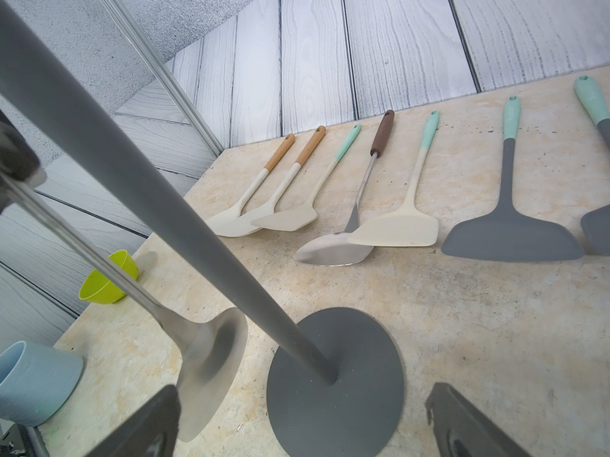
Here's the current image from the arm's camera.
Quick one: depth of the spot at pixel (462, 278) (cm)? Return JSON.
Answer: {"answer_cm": 24.4}
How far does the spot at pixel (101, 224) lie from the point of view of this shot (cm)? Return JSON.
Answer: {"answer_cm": 63.9}
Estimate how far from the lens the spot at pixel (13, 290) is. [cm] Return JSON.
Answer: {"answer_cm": 52.1}
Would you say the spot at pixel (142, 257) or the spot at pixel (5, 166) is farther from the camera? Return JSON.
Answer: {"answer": "spot at pixel (142, 257)"}
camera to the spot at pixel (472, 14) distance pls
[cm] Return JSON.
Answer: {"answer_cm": 39.5}
